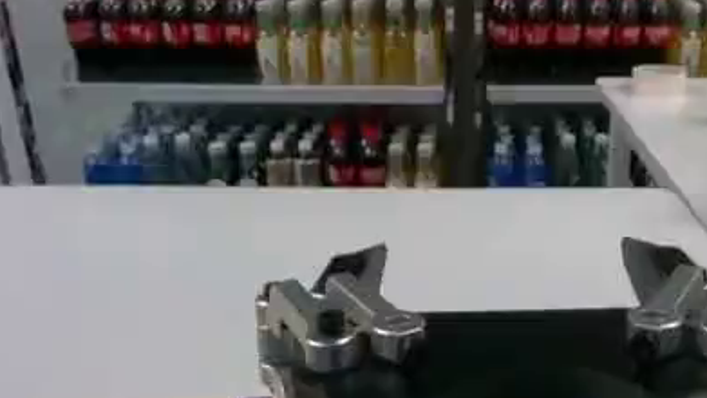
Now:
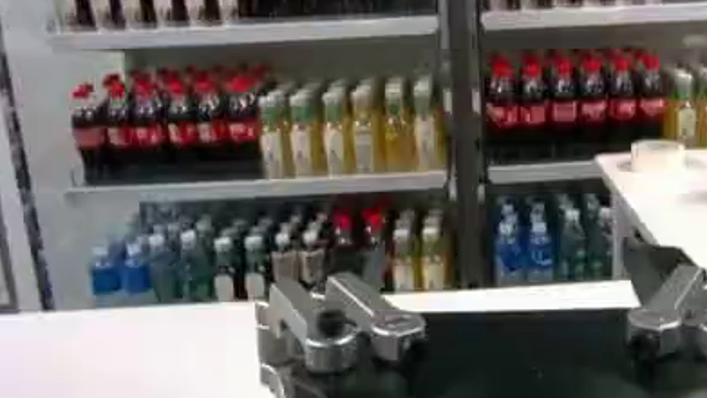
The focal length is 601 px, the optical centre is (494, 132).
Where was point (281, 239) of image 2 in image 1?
[275, 147]
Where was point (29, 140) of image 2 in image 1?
[19, 32]
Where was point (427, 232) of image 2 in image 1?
[422, 148]
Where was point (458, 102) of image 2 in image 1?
[460, 20]
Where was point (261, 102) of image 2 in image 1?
[258, 5]
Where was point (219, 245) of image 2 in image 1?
[213, 149]
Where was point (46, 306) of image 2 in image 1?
hidden
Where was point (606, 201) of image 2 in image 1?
[604, 128]
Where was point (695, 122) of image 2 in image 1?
[699, 51]
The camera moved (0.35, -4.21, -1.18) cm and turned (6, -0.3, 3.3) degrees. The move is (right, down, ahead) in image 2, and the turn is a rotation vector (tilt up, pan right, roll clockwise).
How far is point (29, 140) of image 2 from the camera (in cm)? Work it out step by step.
Same point in image 1: (19, 32)
Lens distortion: too large to triangulate
Depth by eye ≈ 131.4 cm
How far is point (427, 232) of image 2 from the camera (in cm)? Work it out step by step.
Same point in image 1: (422, 148)
Lens distortion: small
Without the rotation = (422, 148) rotated by (-6, 0.3, -3.3) degrees = (427, 215)
Shift in y = 215 - 232 = -17 px
Pixels from centre = 215 - 132 = 83 px
Depth = (focal length * move down - pixels from centre * move ahead) / shift = (601 * (-4.21) - 83 * (-1.18)) / (-17) = (-2530.21 - (-97.94)) / (-17) = -2432.27 / (-17) = 143.1 cm
